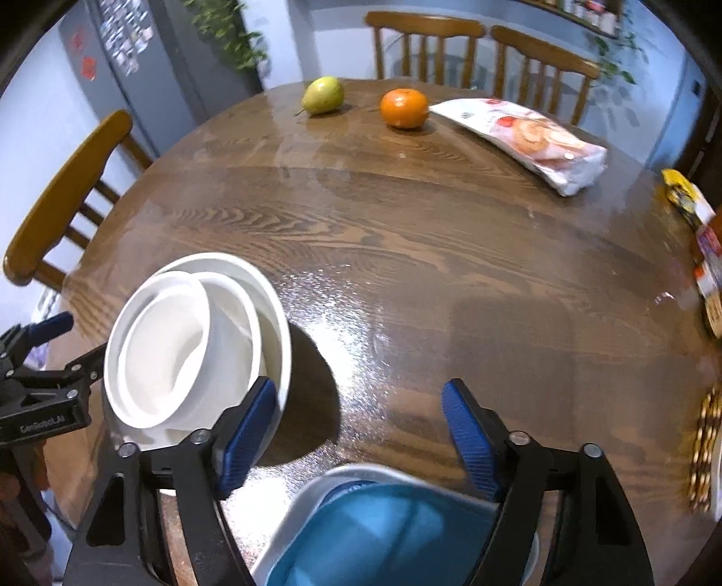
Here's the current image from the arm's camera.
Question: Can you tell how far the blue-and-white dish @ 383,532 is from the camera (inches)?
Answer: 4 in

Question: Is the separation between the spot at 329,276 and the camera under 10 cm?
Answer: no

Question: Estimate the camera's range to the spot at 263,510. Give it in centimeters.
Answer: 13 cm

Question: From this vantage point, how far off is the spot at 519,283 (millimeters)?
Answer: 189 mm

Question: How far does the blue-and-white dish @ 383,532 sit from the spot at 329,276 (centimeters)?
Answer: 17 cm

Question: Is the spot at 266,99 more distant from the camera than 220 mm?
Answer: yes

